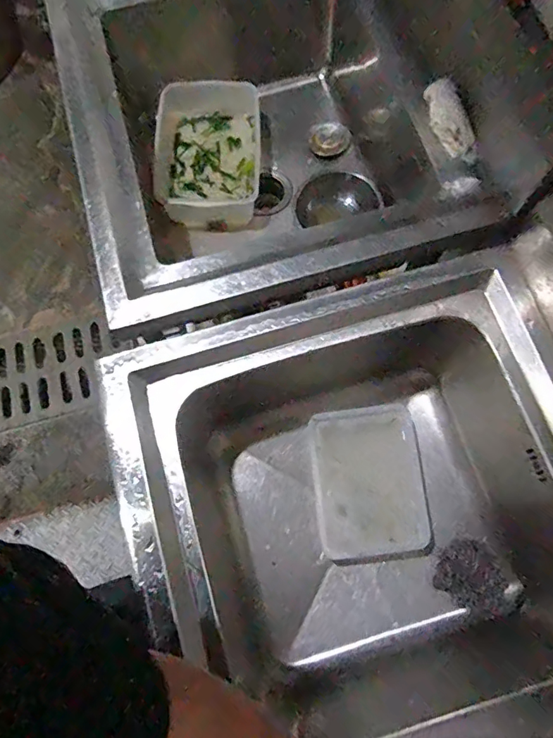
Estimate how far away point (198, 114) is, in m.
0.826
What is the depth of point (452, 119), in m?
0.646
